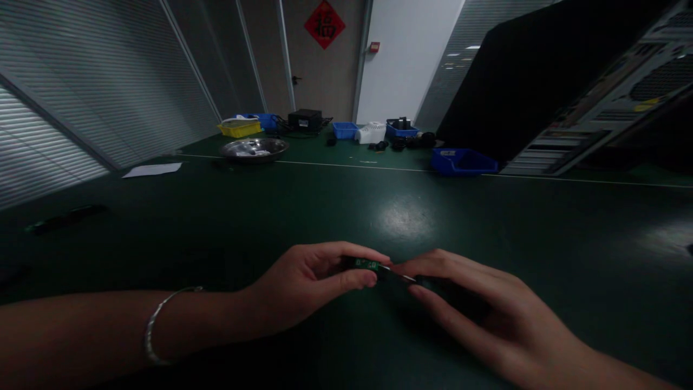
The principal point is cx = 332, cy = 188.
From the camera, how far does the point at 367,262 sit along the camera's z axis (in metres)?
0.16

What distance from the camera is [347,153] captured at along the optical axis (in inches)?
23.01

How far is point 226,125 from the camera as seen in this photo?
2.321 feet

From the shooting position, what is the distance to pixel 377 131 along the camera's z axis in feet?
2.10

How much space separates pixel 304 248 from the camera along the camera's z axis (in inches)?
6.10

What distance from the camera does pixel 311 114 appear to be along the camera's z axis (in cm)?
79.1

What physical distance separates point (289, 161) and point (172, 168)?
31.7 cm

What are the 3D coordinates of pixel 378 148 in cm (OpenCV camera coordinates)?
(17.0, -19.7, 62.6)

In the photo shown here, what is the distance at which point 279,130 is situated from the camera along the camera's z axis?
2.543 feet

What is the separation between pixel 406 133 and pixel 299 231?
0.65 m

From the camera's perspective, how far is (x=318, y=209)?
1.806 ft

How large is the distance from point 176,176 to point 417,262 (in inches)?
27.69

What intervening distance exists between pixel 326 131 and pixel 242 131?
1.202ft

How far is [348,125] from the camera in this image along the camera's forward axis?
0.80 meters

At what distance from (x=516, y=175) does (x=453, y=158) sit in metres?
0.17

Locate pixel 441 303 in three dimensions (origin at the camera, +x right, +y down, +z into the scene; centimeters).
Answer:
(8.5, 12.0, 13.2)

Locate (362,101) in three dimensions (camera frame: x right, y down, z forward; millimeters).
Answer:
(481, -1851, 2687)

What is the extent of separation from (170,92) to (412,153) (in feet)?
7.71
